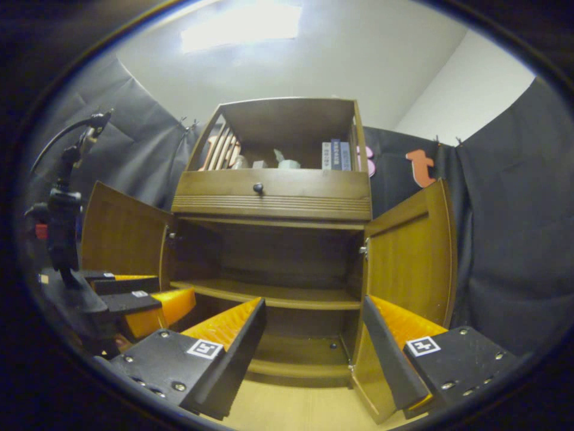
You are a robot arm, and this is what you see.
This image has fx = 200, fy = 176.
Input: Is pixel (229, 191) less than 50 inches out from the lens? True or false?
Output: True
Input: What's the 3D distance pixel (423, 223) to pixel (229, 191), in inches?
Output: That's roughly 17.7 inches.
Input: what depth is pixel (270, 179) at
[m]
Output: The camera is 0.500 meters from pixel (270, 179).
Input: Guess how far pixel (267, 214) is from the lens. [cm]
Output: Maybe 46.5 centimeters.
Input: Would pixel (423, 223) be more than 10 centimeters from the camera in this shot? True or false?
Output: True
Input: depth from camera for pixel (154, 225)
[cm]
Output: About 43.6 centimeters from the camera.
